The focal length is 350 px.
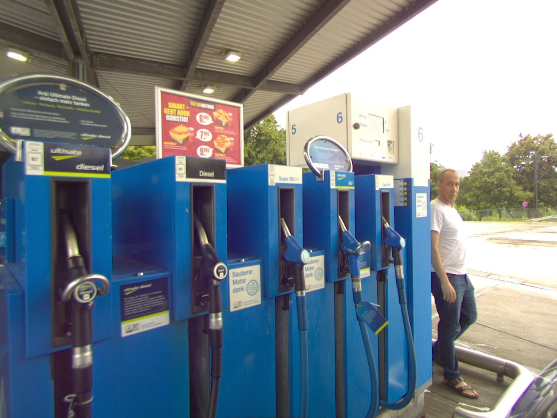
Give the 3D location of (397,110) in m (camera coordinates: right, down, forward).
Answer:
(0.72, -0.57, 2.10)

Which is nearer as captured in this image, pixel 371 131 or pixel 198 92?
pixel 198 92

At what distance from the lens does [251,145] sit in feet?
5.46

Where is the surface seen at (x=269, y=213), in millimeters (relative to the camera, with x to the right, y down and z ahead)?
(-52, 25, 1974)

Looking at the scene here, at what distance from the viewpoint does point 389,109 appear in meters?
2.07

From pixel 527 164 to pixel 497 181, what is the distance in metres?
9.93

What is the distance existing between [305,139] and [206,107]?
0.81m

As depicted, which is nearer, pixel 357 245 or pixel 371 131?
pixel 371 131

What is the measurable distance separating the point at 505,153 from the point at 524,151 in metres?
3.10

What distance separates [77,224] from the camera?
1.40m

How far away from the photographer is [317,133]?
5.72ft

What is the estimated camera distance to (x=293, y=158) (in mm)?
1577

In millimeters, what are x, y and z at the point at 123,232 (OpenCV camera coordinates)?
(-1037, 147, 2282)

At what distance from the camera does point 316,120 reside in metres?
2.06

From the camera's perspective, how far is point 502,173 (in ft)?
159

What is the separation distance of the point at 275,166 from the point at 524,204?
60.5 m

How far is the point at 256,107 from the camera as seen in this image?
5.26 feet

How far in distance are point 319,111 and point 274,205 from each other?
23.4 inches

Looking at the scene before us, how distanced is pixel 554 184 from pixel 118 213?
61264 mm

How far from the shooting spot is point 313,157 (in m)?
1.93

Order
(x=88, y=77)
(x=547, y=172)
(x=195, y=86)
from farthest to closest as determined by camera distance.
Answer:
(x=547, y=172), (x=195, y=86), (x=88, y=77)

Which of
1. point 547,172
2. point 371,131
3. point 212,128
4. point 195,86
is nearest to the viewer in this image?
point 195,86

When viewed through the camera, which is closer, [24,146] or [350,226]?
[24,146]
